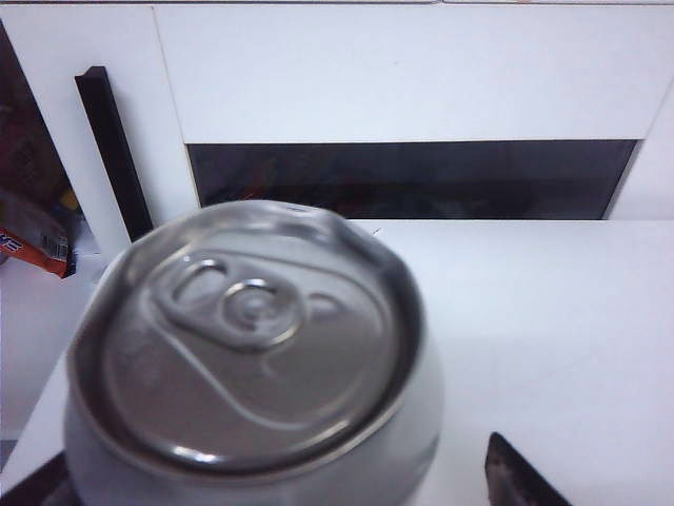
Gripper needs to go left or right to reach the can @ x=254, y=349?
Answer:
left
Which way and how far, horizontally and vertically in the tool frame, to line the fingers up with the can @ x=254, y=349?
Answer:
left 3.2 cm / down 6.4 cm
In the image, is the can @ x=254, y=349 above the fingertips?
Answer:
yes
